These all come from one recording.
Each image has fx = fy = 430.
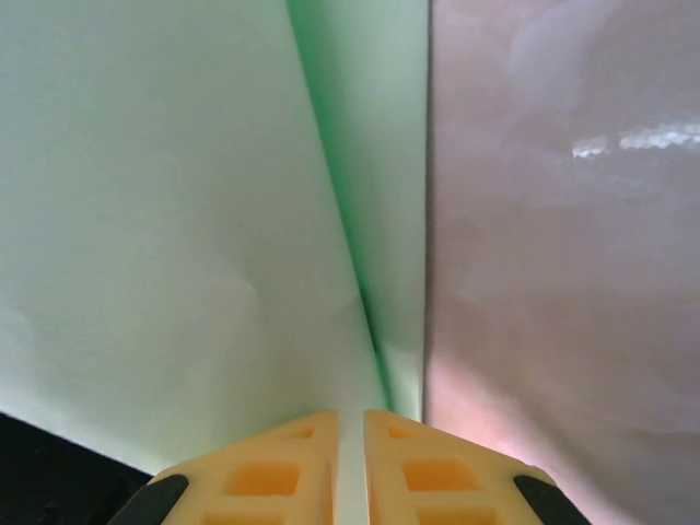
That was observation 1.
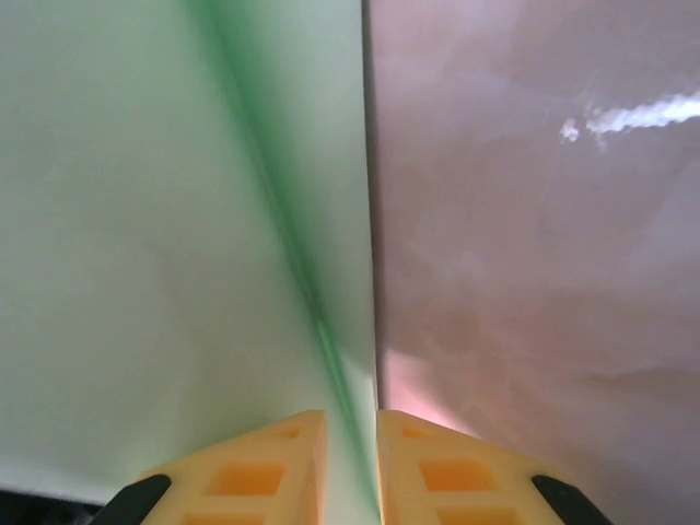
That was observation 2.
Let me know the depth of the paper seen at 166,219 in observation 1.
0.076m.
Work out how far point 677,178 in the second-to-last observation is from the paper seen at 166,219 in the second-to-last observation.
0.078m.
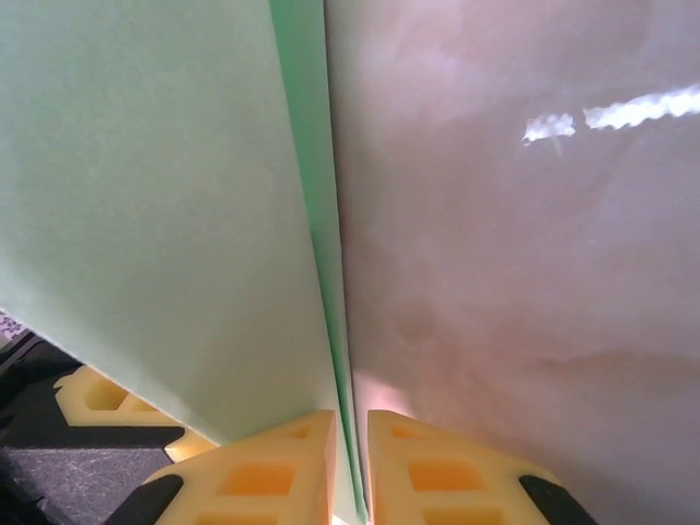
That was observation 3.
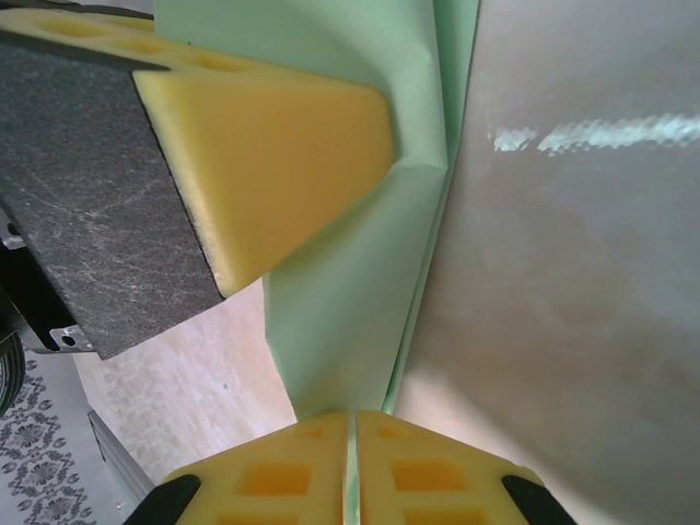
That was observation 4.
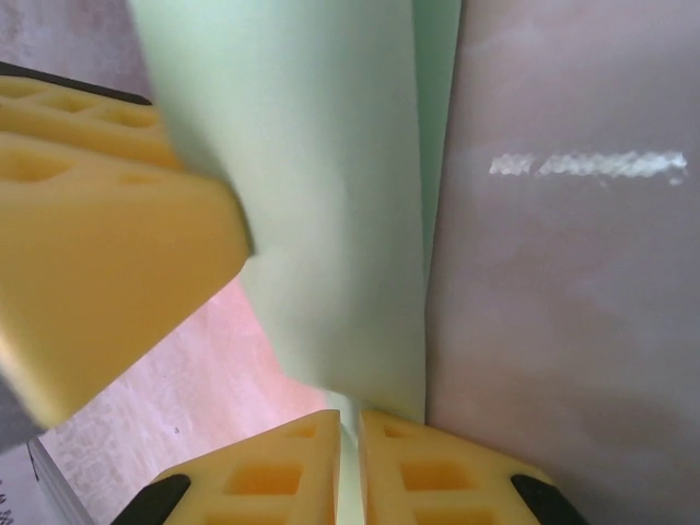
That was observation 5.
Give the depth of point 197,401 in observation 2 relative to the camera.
0.080m.
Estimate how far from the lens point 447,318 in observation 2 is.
0.086m.
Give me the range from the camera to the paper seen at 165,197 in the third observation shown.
0.062m.
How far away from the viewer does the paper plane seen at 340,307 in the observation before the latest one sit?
0.087m.
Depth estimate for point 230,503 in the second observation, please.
0.058m.
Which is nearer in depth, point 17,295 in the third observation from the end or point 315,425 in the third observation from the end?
Point 17,295 in the third observation from the end.
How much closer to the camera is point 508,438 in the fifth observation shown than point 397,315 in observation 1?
0.035m.
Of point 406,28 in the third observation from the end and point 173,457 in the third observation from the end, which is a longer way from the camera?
Point 173,457 in the third observation from the end.
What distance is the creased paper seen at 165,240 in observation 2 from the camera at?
0.075m.
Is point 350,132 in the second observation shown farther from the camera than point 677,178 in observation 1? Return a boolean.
True
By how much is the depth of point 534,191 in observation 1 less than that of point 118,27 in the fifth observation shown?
0.059m.
